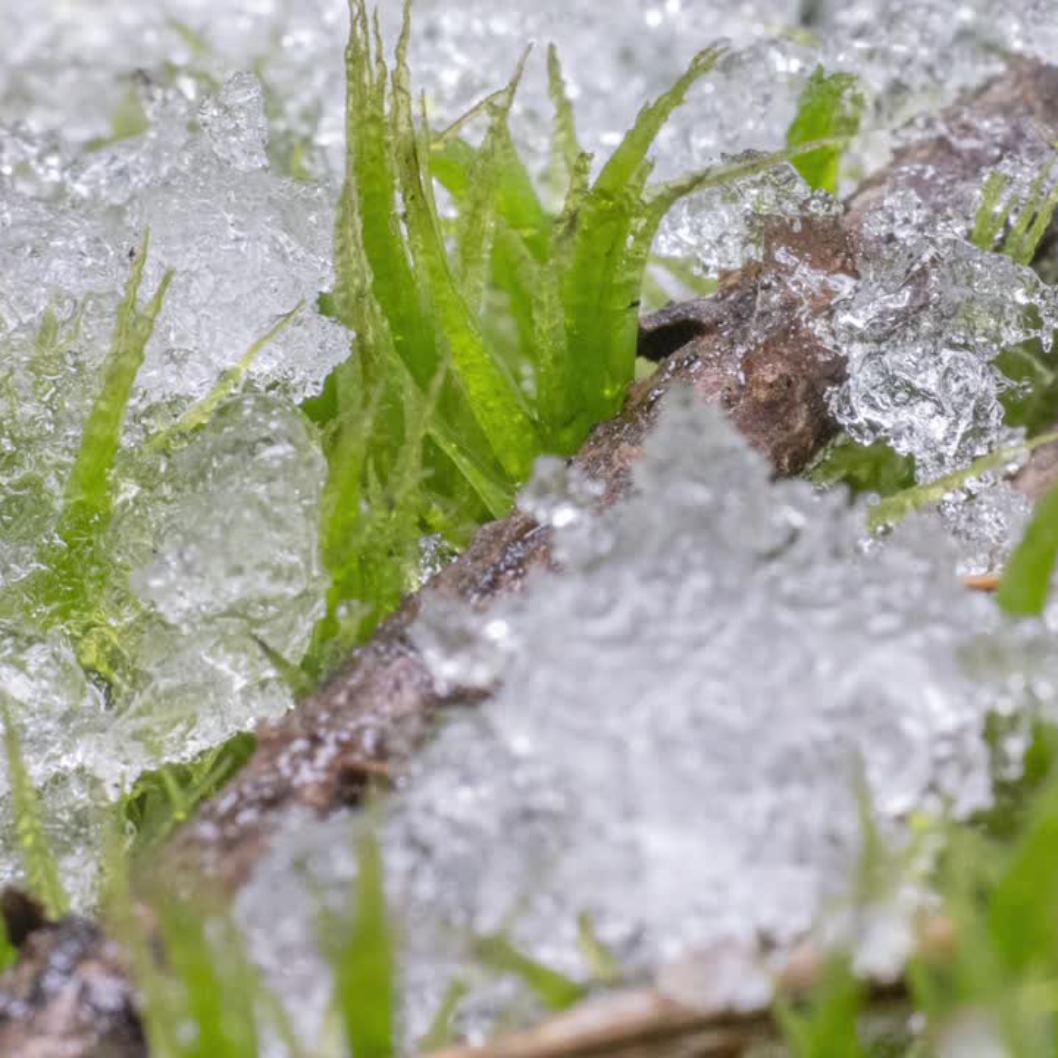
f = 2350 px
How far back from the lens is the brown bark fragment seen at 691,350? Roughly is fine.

around 6 centimeters

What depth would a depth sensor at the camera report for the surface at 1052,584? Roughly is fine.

around 5 centimeters

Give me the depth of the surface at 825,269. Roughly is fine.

around 6 centimeters

